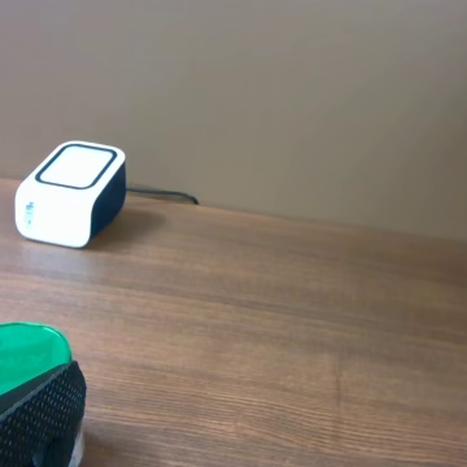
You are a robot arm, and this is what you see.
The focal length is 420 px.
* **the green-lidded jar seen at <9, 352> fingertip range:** 19.6 cm
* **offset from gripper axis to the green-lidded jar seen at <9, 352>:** 14.8 cm to the left and 7.9 cm down
